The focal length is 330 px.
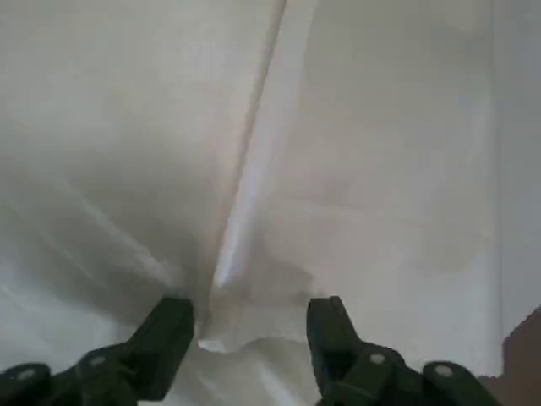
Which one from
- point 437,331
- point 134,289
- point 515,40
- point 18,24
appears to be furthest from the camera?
point 437,331

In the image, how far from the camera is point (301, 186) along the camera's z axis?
0.535 feet

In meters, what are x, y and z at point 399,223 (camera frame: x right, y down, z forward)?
(0.071, 0.010, 0.182)

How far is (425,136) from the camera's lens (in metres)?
0.176

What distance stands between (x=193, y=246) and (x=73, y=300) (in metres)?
0.059

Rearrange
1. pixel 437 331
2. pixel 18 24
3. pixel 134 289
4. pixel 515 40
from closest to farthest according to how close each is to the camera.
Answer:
pixel 18 24 → pixel 134 289 → pixel 515 40 → pixel 437 331

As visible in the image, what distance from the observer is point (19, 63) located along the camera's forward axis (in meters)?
0.124

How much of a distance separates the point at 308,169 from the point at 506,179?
0.130 metres

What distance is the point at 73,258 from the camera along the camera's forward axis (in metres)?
0.144

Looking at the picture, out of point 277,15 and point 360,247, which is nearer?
point 277,15

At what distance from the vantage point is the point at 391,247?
0.605 ft

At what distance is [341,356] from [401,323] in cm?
11.0

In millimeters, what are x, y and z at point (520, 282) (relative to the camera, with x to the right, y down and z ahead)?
(169, 52, 221)

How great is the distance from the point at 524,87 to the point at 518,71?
1.1cm

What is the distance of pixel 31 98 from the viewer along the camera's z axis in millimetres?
128

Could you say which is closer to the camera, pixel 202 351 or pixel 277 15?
pixel 277 15

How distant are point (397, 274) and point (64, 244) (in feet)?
0.563

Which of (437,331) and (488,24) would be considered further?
(437,331)

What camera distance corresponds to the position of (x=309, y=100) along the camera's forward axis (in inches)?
6.13

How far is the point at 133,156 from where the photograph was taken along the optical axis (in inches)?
5.57

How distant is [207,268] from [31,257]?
0.075 meters

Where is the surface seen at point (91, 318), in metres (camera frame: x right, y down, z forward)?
(-0.084, 0.052, 0.151)

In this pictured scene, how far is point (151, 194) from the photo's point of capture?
147 mm
